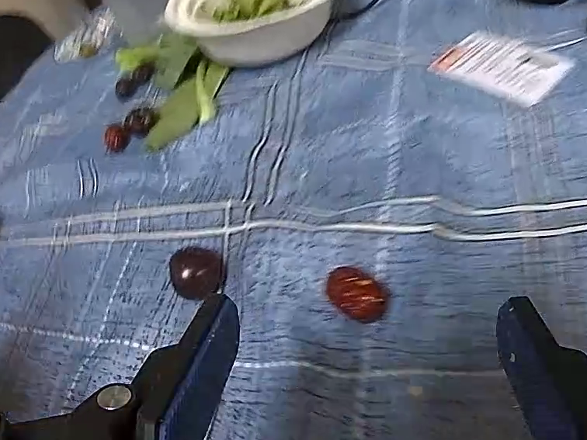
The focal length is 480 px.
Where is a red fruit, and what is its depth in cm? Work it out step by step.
Location: (356, 294)
Edges: (327, 275), (386, 312)
Size in pixels = √((386 − 327)² + (312 − 275)²) = 70 px
Physical size ≈ 3.0 cm
Depth = focal length × physical size ÷ size in pixels = 480 × 3.0 ÷ 70 = 20.6 cm
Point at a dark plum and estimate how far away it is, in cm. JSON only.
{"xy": [196, 272], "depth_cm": 21.5}
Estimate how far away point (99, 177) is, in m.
0.323
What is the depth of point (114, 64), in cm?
47.6
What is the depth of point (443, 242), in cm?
21.3
